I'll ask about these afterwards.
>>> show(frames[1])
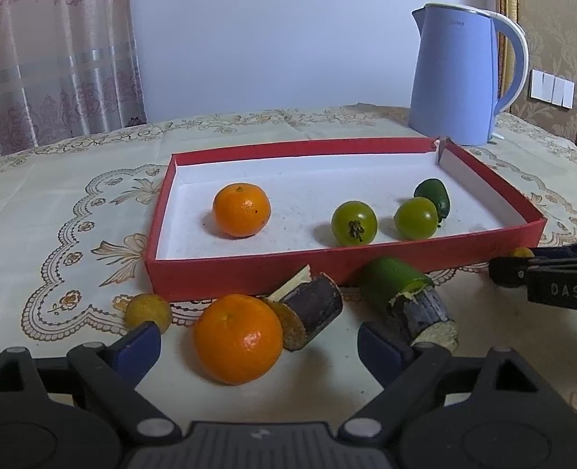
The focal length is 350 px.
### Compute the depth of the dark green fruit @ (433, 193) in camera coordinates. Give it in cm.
29.0 cm

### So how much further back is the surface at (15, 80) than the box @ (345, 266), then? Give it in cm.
42.7 cm

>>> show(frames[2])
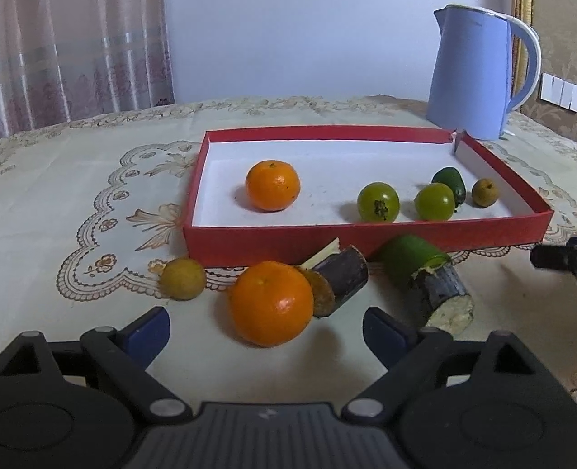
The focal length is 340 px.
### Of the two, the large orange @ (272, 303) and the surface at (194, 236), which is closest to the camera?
the large orange @ (272, 303)

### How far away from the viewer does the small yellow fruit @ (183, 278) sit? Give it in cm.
18.5 cm

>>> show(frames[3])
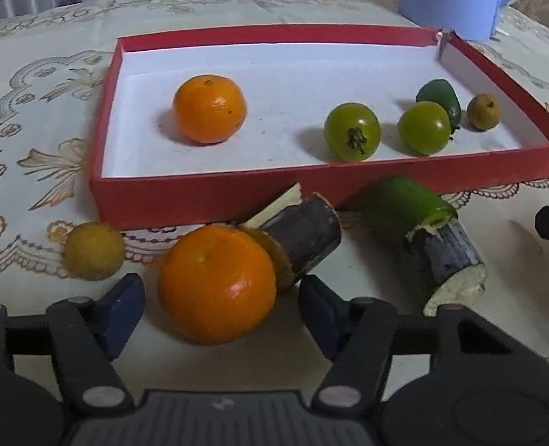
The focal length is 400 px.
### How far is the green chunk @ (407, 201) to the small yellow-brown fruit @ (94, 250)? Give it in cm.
13.6 cm

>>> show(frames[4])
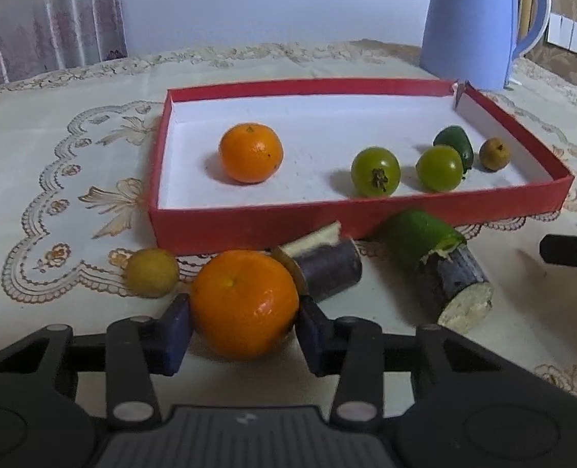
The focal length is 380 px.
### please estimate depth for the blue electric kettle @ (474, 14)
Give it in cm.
43.1 cm

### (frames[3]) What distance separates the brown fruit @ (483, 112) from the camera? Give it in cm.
26.6 cm

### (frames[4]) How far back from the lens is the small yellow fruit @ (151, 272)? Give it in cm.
17.3 cm

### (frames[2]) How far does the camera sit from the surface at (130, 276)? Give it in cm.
20.6 cm

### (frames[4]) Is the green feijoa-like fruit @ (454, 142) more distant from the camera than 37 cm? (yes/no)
no

